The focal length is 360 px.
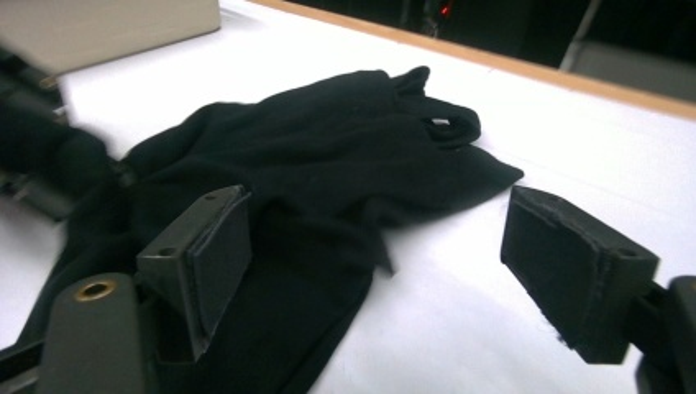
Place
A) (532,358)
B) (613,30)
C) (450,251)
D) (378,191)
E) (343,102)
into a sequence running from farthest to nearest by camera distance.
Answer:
(613,30)
(343,102)
(378,191)
(450,251)
(532,358)

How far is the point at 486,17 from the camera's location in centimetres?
162.8

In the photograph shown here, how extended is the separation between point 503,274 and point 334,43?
0.35 m

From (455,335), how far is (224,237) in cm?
12.0

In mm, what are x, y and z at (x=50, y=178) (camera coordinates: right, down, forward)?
(-145, -9, 173)

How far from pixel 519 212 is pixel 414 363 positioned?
0.288 feet

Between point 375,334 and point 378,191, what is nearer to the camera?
point 375,334

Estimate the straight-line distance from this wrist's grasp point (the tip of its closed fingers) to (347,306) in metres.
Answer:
0.07

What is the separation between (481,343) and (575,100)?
28.0 centimetres

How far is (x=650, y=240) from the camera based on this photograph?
0.667 feet

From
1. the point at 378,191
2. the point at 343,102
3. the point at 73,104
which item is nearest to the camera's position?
the point at 378,191

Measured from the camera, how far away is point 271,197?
7.96 inches

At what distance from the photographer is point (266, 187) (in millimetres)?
209

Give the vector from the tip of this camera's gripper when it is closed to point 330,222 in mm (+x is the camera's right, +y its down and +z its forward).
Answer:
(-18, 7, 82)

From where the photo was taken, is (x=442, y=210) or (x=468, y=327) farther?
(x=442, y=210)

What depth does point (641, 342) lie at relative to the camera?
6.7 cm

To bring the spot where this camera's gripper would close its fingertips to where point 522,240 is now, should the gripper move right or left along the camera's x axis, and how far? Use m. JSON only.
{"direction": "right", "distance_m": 0.037}

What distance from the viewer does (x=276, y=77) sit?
13.99 inches

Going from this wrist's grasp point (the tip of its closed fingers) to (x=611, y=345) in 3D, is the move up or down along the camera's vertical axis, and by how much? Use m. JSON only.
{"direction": "down", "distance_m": 0.024}

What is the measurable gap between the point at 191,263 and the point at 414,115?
0.753 feet

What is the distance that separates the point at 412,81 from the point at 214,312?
0.916 ft

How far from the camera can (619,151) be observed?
10.64 inches

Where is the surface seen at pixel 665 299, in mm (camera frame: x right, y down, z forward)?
(56, 18, 63)

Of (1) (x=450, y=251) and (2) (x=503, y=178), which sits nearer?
(1) (x=450, y=251)

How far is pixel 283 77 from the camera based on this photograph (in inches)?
14.00

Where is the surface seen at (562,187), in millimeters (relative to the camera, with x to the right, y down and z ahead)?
(143, -6, 236)

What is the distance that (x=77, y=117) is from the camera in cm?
29.3
